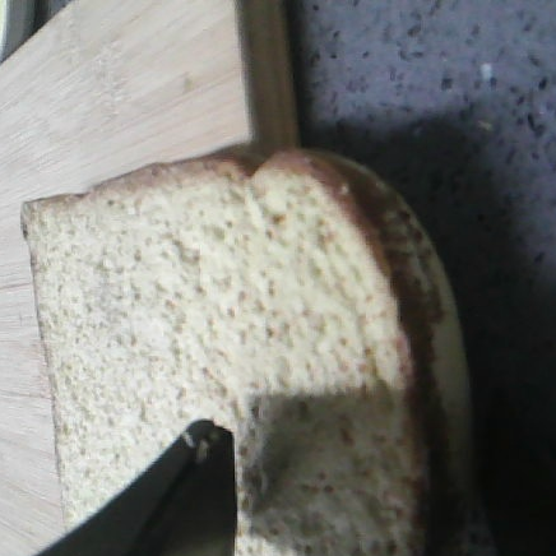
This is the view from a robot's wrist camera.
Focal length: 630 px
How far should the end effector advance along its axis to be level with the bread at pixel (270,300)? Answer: 17 millimeters
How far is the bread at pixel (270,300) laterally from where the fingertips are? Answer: Left by 17 millimeters
